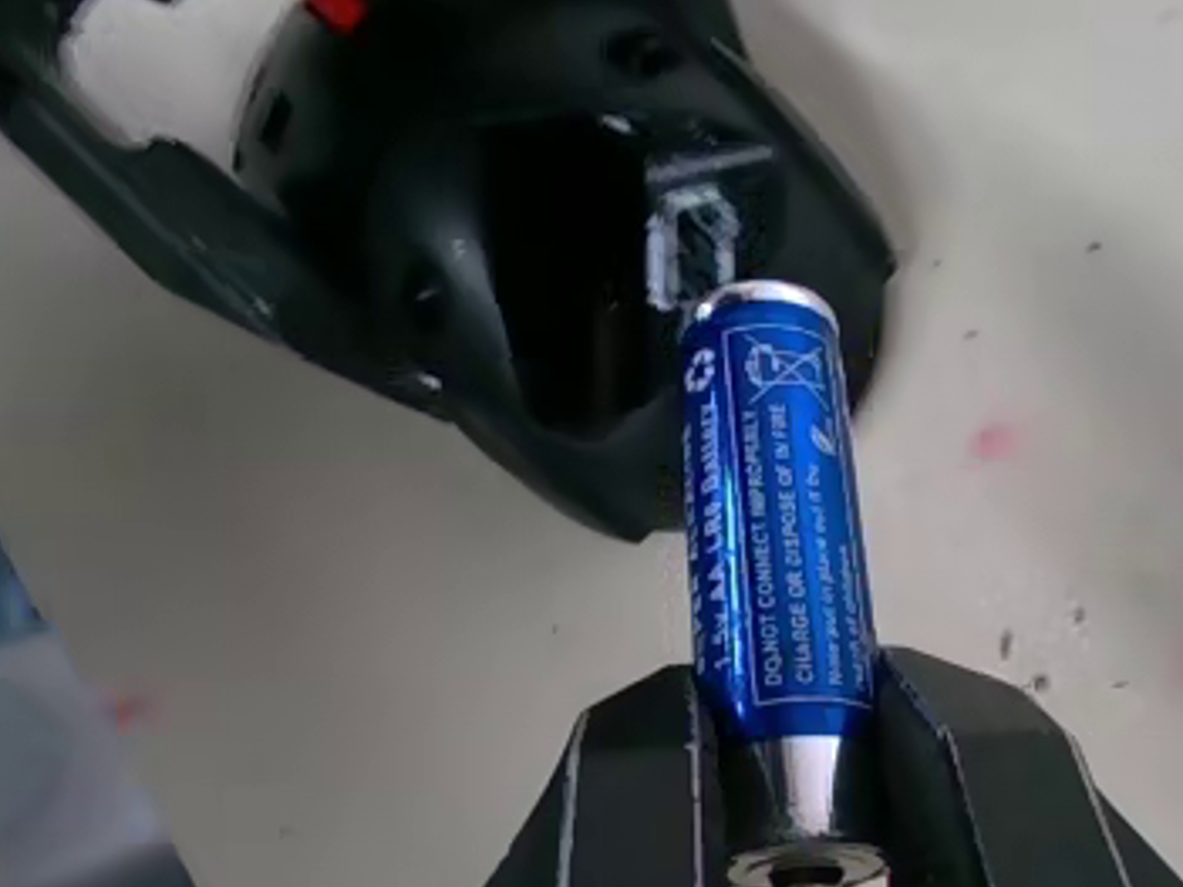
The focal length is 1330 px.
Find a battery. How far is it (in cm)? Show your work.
Position in the image: (773, 494)
Edge pixels: (693, 594), (868, 582)
Apparent size = √((868 - 693)² + (594 - 582)²) = 175 px
Real size ≈ 1.3 cm
Distance from the camera = focal length · real size / apparent size = 1330 · 1.3 / 175 = 9.9 cm
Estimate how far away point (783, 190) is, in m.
0.16
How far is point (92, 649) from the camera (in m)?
0.21
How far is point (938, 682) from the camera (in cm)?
9.2
